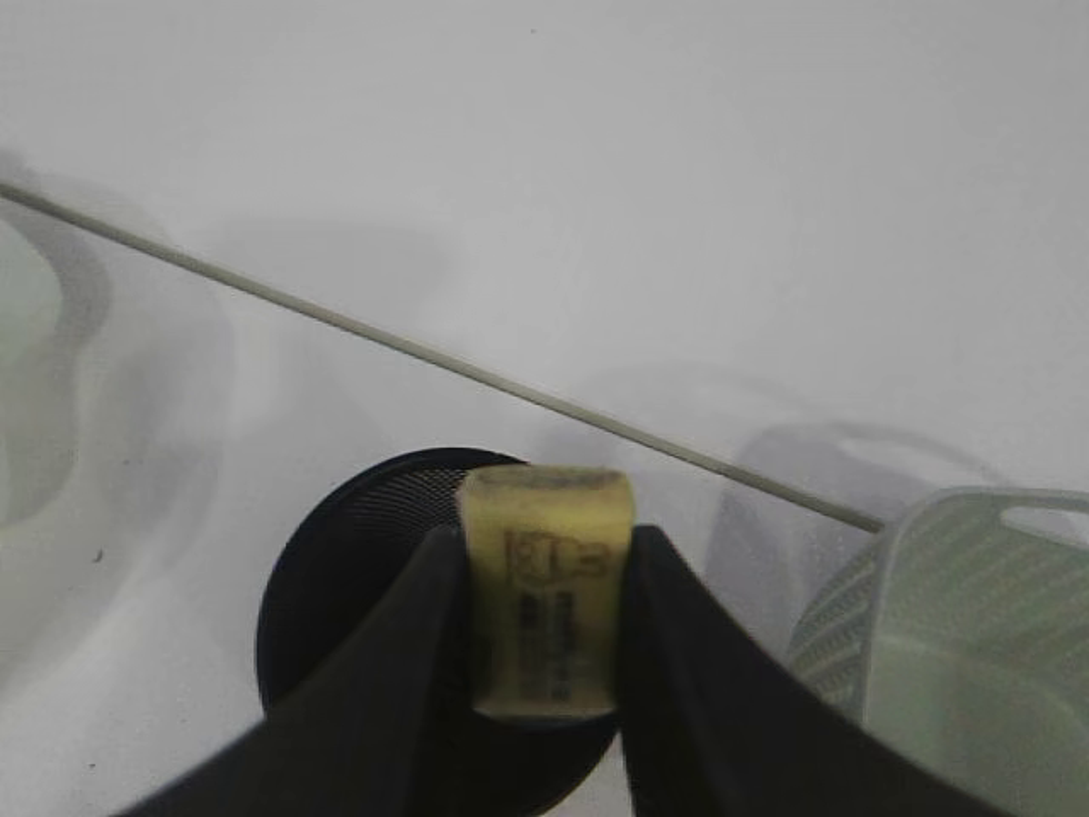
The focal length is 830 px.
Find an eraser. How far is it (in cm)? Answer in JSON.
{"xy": [545, 586], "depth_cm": 10.7}
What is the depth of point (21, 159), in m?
0.344
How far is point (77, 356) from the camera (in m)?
0.306
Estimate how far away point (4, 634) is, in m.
0.259
